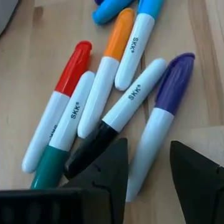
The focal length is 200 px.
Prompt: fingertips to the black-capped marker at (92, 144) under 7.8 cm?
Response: yes

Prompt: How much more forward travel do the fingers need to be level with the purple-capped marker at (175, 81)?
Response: 1.2 cm

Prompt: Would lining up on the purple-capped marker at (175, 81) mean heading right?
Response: yes

